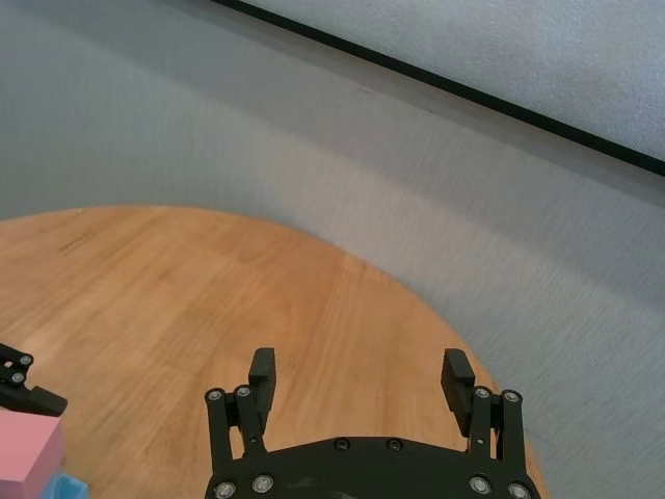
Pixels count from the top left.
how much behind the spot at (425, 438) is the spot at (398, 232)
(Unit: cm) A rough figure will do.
18 cm

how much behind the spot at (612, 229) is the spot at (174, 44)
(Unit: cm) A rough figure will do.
16 cm

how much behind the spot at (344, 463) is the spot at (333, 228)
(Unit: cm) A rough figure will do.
46 cm

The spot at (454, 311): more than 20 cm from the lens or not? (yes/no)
yes

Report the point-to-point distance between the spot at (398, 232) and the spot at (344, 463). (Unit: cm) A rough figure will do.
43 cm

